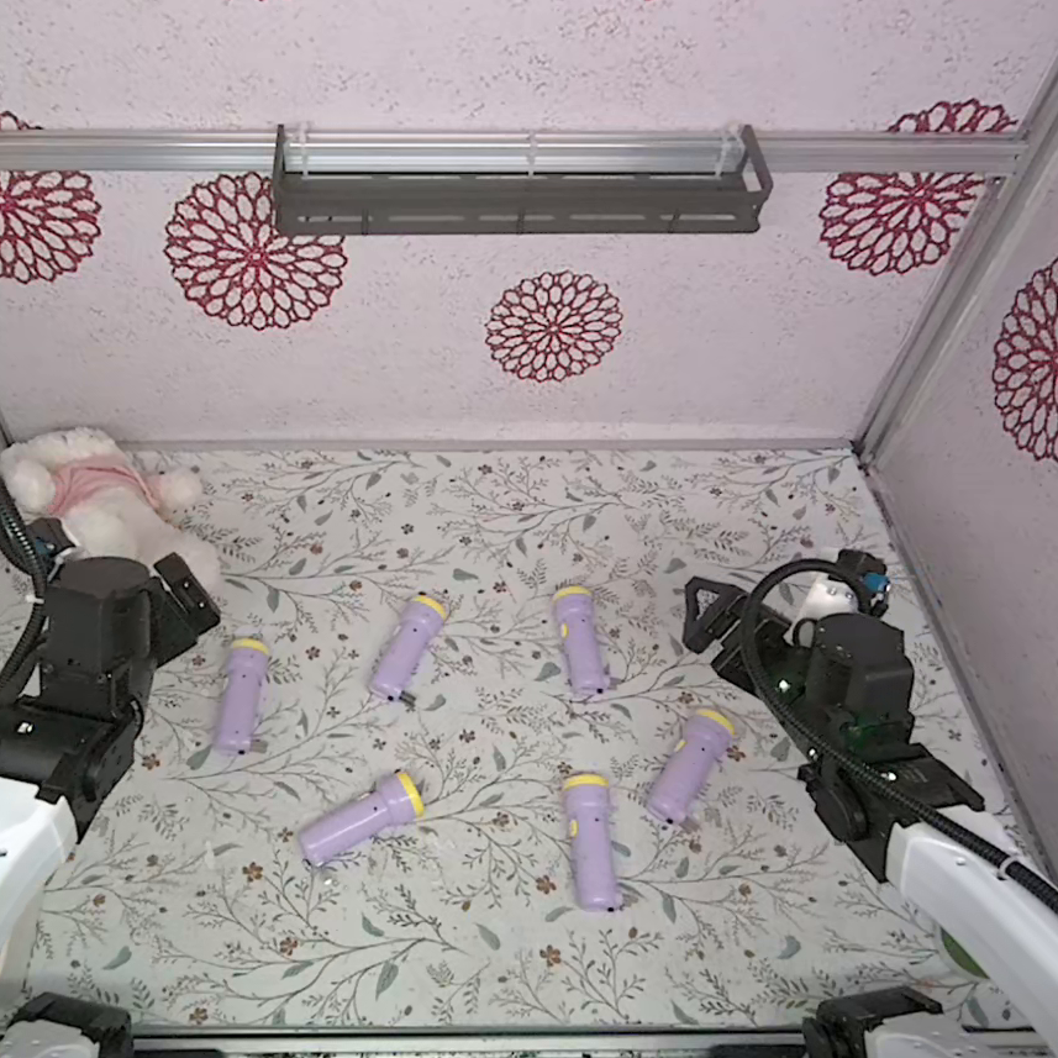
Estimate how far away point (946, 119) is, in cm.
94.4
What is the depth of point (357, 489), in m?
1.194
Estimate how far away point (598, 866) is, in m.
0.856
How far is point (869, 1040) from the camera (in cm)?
64.8
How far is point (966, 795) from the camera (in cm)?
59.2
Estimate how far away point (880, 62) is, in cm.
89.5
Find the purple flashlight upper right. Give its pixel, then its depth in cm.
(574, 609), 102.6 cm
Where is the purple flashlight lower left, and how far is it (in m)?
(403, 800), 0.885 m
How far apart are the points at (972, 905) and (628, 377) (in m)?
0.796
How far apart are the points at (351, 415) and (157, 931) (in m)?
0.686
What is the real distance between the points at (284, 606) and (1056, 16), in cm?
96.2
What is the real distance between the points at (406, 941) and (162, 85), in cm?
84.7
